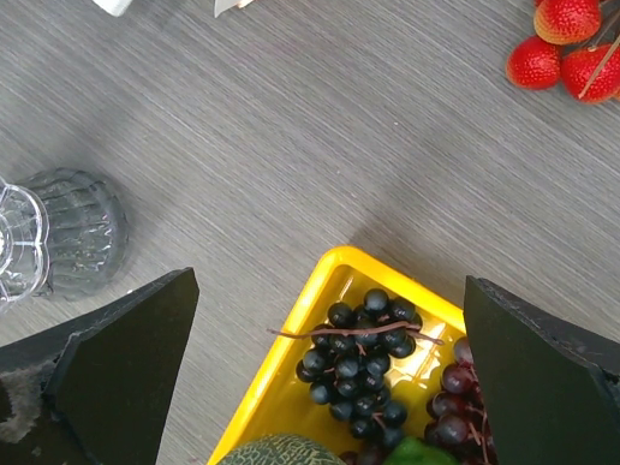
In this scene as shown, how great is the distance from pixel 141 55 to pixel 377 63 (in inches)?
7.74

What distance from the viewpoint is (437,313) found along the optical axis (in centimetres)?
29.7

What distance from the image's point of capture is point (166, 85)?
0.393 m

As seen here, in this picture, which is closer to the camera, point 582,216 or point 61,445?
point 61,445

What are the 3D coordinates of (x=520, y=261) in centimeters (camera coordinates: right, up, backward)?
(15.9, -2.2, -34.5)

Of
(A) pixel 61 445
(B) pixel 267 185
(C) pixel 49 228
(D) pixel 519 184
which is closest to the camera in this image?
(A) pixel 61 445

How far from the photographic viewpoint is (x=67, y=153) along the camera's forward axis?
0.412 meters

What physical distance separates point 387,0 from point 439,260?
20.4cm

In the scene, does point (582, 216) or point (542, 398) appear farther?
point (582, 216)

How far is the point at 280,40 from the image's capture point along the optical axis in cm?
37.3

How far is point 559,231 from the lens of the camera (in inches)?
13.35

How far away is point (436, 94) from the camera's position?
0.352m

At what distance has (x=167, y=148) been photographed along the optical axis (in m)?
0.395

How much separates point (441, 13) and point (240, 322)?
0.289m

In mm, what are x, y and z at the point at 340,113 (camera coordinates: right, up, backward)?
(24, 93, -367)

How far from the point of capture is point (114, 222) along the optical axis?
37.7 cm

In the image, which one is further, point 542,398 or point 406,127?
point 406,127

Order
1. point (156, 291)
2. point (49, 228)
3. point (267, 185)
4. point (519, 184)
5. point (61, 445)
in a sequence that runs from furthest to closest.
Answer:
point (267, 185), point (519, 184), point (49, 228), point (156, 291), point (61, 445)

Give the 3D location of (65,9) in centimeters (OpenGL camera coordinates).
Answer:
(-20.8, 19.0, -40.7)

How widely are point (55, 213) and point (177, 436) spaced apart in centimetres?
20.8

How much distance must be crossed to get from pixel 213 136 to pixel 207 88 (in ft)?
0.129

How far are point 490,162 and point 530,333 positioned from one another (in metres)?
0.276

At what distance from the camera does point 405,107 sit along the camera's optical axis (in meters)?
0.357
